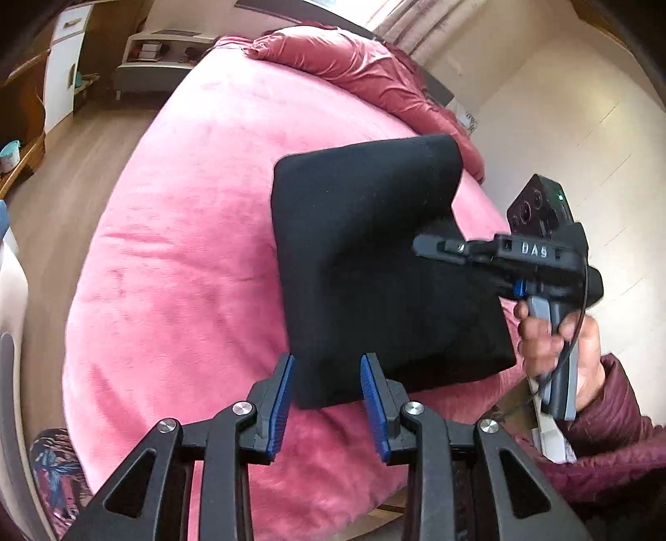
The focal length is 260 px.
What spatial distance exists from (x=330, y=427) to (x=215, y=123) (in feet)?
1.513

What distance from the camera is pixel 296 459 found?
0.568ft

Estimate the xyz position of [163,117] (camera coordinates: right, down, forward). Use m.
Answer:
(-0.287, -0.300, 0.302)

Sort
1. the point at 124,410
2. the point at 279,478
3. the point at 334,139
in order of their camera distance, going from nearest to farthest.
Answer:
the point at 124,410 < the point at 279,478 < the point at 334,139

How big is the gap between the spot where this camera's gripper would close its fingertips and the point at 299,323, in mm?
72

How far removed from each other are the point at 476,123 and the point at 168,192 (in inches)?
113.75

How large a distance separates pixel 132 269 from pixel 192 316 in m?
0.074

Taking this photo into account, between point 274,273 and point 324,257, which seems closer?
point 324,257

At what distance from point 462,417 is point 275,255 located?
0.335 m

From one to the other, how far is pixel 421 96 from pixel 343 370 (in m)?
1.610

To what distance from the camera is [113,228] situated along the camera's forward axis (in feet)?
0.591

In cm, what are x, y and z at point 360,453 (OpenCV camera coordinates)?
(3.0, 15.1, 19.9)

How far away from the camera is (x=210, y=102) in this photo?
1.187ft

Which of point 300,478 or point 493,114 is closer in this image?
point 300,478

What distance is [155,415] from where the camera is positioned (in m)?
0.139

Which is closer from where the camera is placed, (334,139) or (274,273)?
(274,273)

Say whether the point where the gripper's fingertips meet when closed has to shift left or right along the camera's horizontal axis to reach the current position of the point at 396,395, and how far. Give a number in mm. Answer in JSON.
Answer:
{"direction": "right", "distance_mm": 25}

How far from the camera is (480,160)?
1.403 meters

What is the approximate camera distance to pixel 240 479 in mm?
50

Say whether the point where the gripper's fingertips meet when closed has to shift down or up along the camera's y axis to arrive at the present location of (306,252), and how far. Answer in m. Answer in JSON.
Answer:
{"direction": "up", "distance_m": 0.064}

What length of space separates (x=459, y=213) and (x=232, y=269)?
0.699 meters

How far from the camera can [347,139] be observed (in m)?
0.522

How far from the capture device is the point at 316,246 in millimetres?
197

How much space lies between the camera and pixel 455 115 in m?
1.605

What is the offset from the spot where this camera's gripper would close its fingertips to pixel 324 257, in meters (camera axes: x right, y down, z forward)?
(-0.002, -0.059, 0.065)

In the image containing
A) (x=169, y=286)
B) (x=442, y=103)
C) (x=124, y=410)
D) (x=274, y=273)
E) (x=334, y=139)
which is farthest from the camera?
(x=442, y=103)

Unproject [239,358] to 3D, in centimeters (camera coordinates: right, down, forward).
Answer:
(-7.2, 5.7, 19.4)
